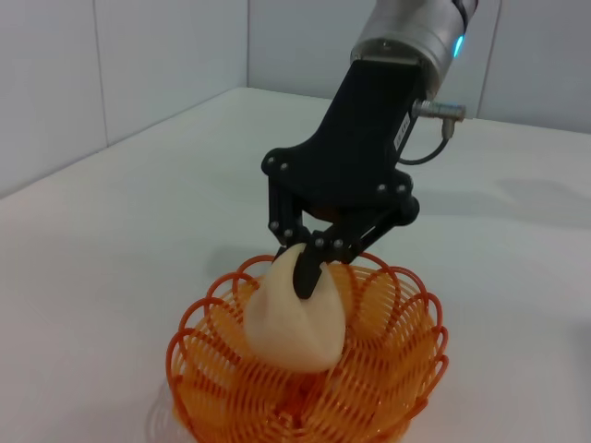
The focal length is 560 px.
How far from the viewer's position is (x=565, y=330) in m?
0.398

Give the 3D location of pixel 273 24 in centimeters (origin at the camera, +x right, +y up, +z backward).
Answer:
(-2.5, 32.4, -91.7)

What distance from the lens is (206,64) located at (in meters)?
0.829

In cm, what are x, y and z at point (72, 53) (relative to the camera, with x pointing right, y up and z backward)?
(-21.9, 17.3, -57.4)

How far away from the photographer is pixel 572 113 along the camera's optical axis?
33.11 inches

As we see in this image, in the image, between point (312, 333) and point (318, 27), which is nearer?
point (312, 333)

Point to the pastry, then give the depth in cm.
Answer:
(291, 324), 27.2 cm

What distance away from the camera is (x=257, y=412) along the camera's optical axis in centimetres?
30.1

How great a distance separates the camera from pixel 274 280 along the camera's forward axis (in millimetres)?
278

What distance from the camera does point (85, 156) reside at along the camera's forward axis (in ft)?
2.055

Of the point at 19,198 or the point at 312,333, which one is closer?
the point at 312,333

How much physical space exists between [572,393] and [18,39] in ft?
1.703

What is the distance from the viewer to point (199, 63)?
80.8cm

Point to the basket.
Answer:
(209, 369)

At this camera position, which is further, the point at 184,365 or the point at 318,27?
the point at 318,27

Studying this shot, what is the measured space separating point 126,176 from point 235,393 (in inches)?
13.38

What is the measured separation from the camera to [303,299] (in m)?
0.280

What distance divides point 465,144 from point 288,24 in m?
0.354

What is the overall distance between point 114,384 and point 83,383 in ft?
0.057
